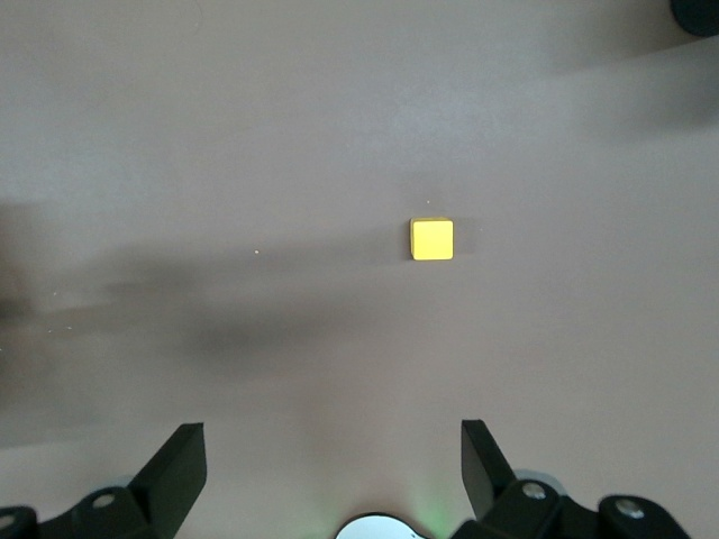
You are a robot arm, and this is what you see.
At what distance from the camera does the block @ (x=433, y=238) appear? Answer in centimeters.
54.7
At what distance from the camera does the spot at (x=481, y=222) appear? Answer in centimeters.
58.9
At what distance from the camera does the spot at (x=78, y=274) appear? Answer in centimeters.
62.6
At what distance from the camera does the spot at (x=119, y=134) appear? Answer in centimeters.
57.9
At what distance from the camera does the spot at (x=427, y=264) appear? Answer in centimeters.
60.4
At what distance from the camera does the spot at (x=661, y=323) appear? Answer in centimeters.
61.0
